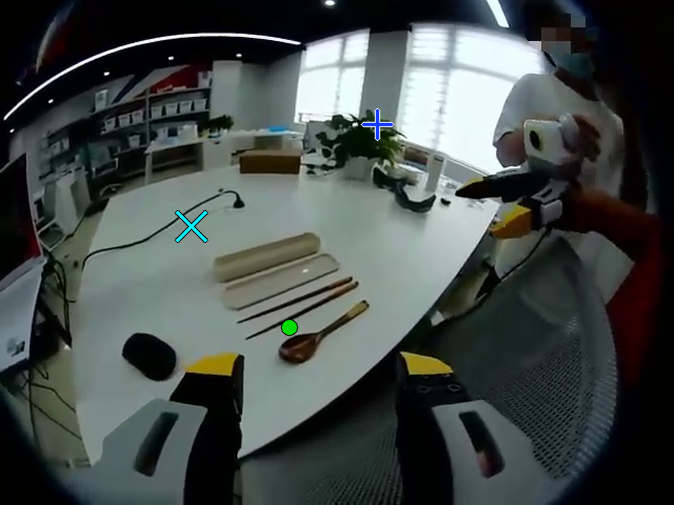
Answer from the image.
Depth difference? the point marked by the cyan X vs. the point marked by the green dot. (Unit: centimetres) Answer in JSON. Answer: {"value_cm": 20.8}
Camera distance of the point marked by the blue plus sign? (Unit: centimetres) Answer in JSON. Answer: {"value_cm": 95.4}
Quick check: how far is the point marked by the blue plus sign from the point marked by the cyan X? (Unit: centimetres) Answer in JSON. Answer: {"value_cm": 94.3}
